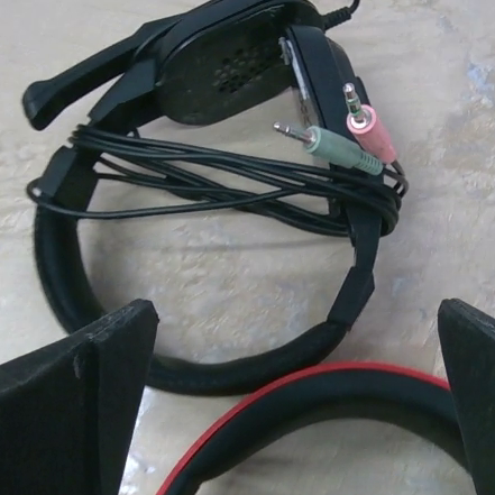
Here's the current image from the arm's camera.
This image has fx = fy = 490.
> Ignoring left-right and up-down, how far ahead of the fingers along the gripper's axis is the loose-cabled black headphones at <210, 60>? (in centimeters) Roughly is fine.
Roughly 13 cm.
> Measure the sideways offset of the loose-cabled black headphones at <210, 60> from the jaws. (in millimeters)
40 mm left or so.
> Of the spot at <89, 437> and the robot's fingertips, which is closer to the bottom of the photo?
The spot at <89, 437> is closer to the bottom edge than the robot's fingertips.
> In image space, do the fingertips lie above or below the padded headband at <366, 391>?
In the picture, the fingertips are above the padded headband at <366, 391>.
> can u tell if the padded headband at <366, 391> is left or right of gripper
The padded headband at <366, 391>? right.
